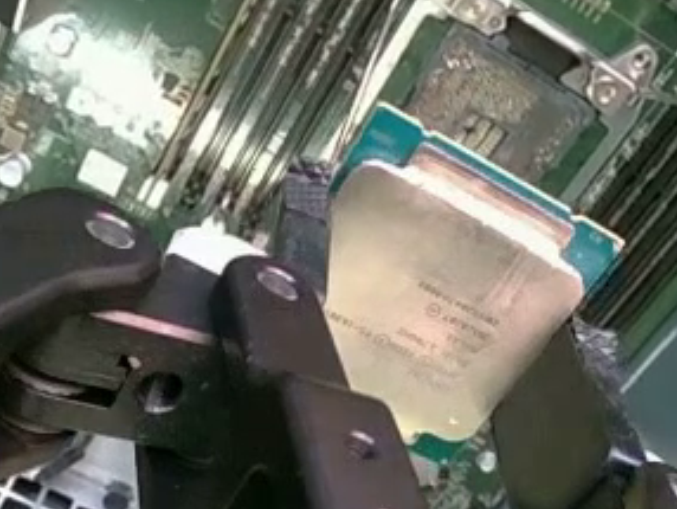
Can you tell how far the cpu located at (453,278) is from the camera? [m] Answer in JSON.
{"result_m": 0.146}
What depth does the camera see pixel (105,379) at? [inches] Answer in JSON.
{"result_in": 4.0}
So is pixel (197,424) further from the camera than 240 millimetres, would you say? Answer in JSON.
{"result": false}
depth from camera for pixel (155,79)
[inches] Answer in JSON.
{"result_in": 11.4}
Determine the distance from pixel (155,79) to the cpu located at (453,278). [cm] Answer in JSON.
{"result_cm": 17.1}
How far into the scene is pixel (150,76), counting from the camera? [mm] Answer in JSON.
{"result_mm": 290}
